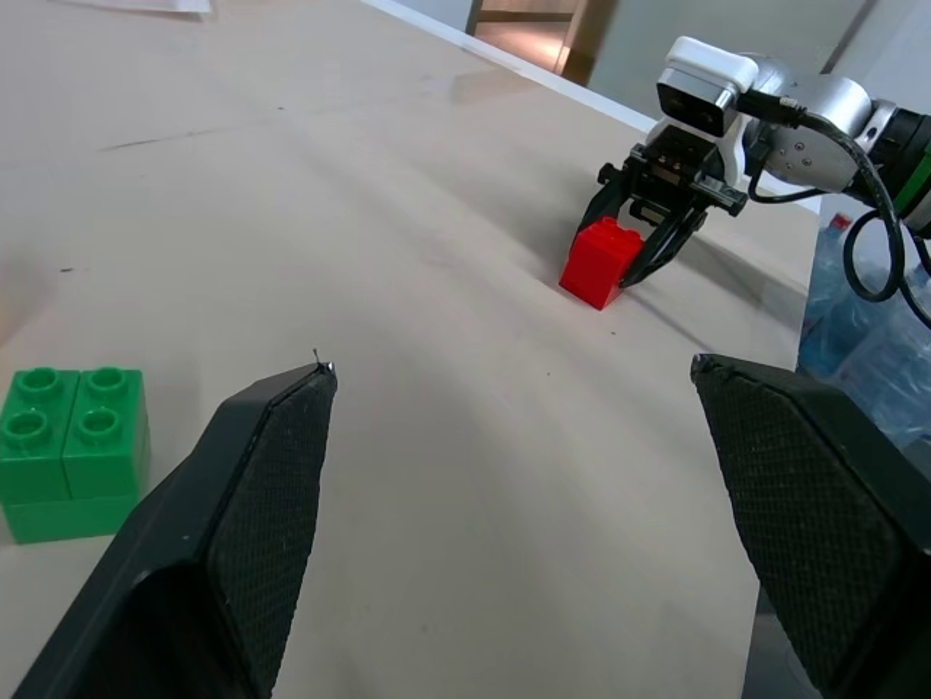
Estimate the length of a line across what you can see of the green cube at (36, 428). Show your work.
Real span ≈ 3.7 cm
Endpoints: (32, 502), (41, 368)
Apparent span = sqrt((41 - 32)^2 + (502 - 368)^2) = 134 px
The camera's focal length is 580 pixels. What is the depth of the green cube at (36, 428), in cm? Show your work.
Distance = focal length * real span / apparent span = 580 * 3.7 / 134 = 16.0 cm
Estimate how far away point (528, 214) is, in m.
0.417
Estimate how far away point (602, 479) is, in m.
0.243
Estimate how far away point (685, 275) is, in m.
0.423
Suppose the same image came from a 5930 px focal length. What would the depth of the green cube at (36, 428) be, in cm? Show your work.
Distance = focal length * real span / apparent span = 5930 * 3.7 / 134 = 163.7 cm
